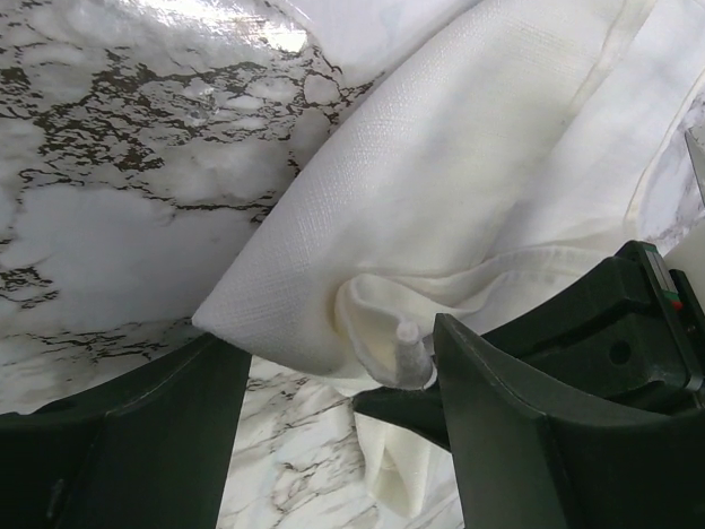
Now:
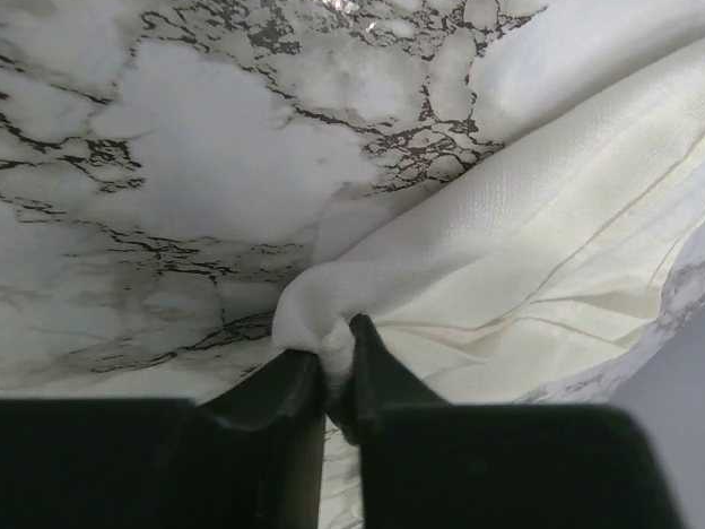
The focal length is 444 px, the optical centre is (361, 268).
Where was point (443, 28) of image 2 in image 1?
[290, 113]
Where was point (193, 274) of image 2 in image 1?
[127, 355]
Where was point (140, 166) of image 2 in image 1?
[52, 282]
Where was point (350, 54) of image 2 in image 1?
[211, 154]
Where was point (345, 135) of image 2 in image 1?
[229, 215]
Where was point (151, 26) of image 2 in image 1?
[30, 179]
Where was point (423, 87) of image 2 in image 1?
[289, 161]
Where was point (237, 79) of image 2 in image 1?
[116, 197]
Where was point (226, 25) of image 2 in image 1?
[93, 162]
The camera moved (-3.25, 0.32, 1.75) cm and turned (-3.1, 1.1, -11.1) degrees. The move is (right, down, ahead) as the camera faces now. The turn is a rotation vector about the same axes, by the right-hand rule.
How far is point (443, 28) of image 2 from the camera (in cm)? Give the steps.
In image 1: (290, 113)
Lens distortion: small
With the camera's turn undone = (290, 113) rotated by (3.1, -1.1, 11.1) degrees = (314, 73)
Parallax in x = 314 - 443 = -129 px
Pixels from centre = 314 - 361 = -47 px
Depth = (focal length * move right - pixels from centre * move ahead) / parallax = (444 * (-3.25) - (-47) * 1.75) / (-129) = (-1443 - (-82.25)) / (-129) = -1360.75 / (-129) = 10.5 cm
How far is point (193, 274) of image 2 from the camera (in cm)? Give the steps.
In image 1: (127, 355)
Lens distortion: small
With the camera's turn undone = (127, 355) rotated by (3.1, -1.1, 11.1) degrees = (107, 284)
Parallax in x = 107 - 193 = -86 px
Pixels from centre = 107 - 361 = -254 px
Depth = (focal length * move right - pixels from centre * move ahead) / parallax = (444 * (-3.25) - (-254) * 1.75) / (-86) = (-1443 - (-444.5)) / (-86) = -998.5 / (-86) = 11.6 cm
